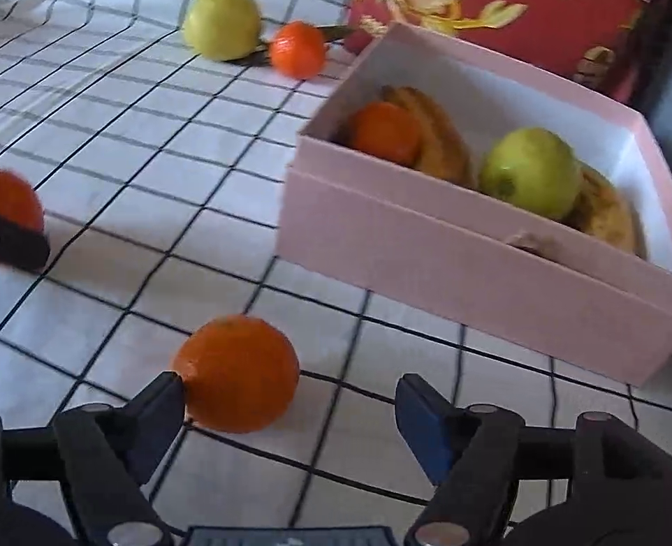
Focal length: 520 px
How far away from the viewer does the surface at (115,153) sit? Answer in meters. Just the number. 0.287
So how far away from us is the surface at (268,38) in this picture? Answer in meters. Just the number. 0.433
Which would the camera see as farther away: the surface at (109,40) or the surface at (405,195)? surface at (109,40)
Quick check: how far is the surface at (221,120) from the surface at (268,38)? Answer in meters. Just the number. 0.152
